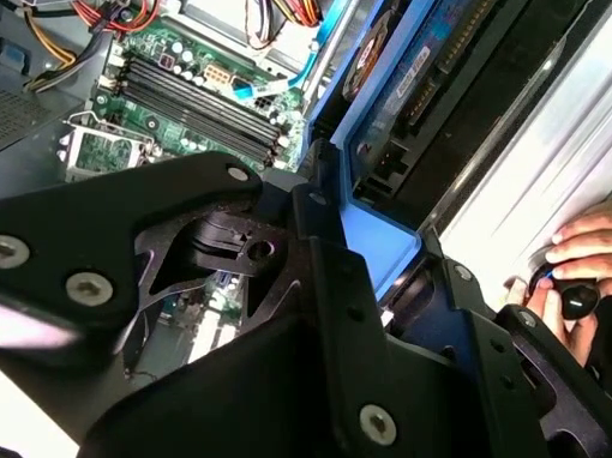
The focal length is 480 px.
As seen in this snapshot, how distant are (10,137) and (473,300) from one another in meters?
0.33

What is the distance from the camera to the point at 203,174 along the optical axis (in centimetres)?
10.4

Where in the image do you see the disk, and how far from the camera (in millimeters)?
(431, 52), 123 millimeters

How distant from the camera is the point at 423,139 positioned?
0.13 meters

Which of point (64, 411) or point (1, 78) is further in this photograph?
point (1, 78)

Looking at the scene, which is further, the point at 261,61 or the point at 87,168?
the point at 87,168

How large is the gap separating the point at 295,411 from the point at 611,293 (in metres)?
0.47

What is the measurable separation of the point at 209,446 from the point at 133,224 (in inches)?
1.58

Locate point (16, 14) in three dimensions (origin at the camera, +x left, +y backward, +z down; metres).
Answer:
(0.228, -0.383, -0.169)

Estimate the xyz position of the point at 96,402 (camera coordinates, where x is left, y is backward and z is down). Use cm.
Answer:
(2.9, -6.7, 2.4)

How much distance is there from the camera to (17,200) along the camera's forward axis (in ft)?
0.25

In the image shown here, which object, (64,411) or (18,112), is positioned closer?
(64,411)

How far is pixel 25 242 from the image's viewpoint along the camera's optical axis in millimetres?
70

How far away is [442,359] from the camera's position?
9.4cm

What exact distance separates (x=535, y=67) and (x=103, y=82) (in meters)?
0.35

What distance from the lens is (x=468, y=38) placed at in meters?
0.12

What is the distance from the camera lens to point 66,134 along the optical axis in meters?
0.40

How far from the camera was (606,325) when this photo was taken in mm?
655
